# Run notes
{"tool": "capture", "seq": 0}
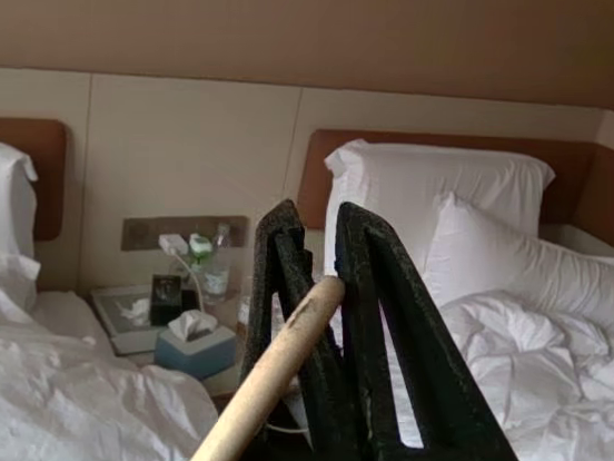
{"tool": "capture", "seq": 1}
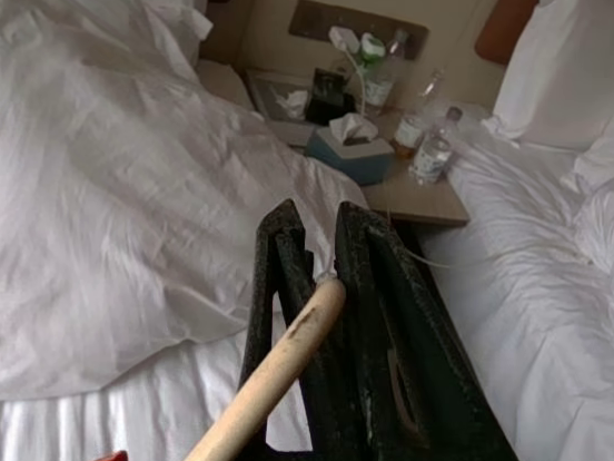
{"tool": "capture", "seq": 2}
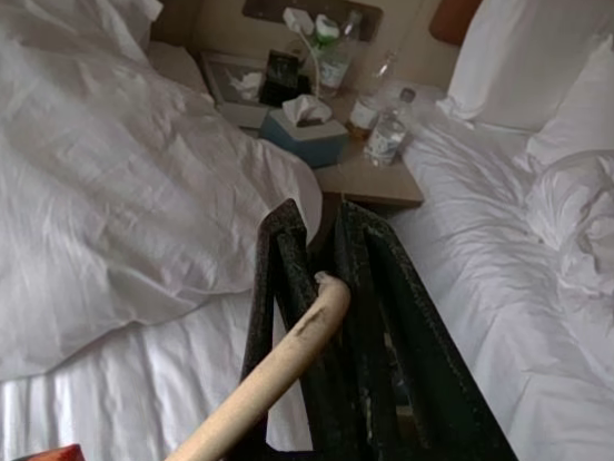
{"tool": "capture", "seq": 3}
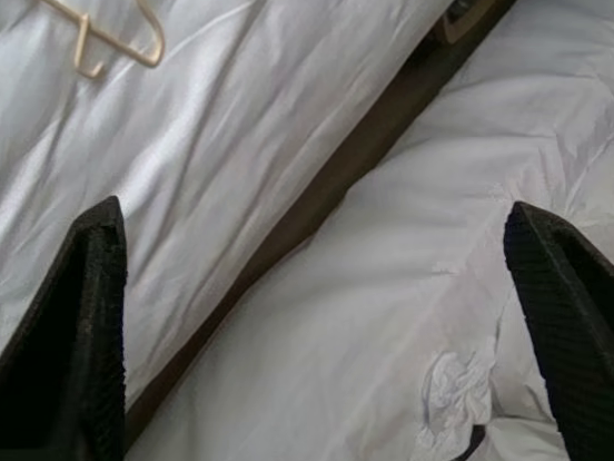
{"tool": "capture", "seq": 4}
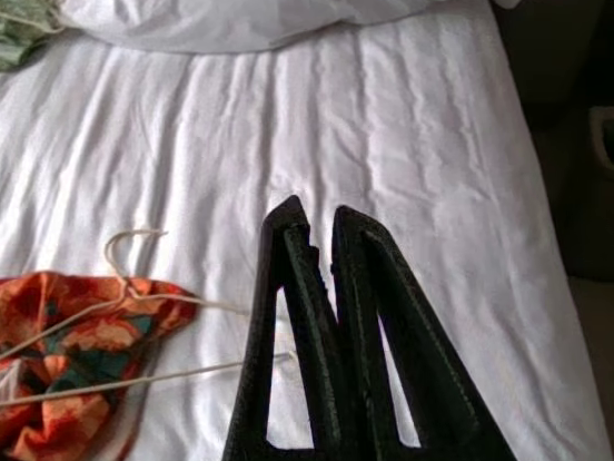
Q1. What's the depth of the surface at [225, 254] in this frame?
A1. 0.78m

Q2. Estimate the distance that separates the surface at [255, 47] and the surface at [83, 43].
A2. 0.26m

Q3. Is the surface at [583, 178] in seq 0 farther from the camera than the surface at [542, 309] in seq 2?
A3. yep

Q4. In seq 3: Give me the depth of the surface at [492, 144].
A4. 1.21m

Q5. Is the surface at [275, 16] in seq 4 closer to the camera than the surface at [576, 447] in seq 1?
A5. yep

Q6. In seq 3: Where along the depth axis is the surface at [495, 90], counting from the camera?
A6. 1.28m

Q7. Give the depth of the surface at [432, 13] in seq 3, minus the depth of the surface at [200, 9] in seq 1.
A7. -0.72m

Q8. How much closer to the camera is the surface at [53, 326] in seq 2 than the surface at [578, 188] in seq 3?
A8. 0.40m

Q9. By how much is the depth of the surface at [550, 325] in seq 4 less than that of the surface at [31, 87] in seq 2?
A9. 0.11m

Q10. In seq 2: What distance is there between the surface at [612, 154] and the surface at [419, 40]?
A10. 0.57m

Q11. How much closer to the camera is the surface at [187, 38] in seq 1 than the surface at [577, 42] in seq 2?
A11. 0.47m

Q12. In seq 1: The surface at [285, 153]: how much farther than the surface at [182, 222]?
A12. 0.20m

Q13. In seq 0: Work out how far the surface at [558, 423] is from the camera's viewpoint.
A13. 1.34m

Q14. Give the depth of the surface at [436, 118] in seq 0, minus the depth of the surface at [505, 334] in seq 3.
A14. 0.97m

